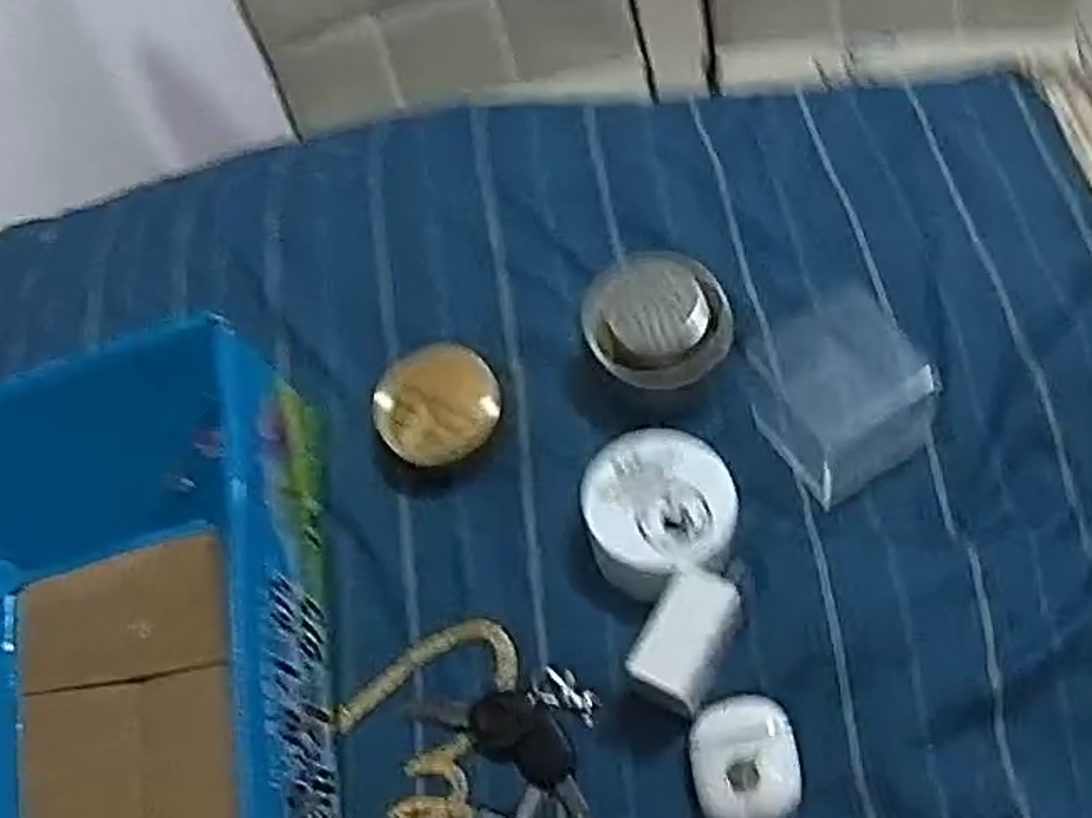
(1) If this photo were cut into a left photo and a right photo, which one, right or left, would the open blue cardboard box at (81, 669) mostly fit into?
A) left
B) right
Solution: A)
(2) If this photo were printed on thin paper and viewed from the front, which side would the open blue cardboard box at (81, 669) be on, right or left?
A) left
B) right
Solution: A)
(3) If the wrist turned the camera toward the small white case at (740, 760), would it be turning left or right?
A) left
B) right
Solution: B)
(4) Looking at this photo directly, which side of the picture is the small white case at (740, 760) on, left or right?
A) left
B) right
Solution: B)
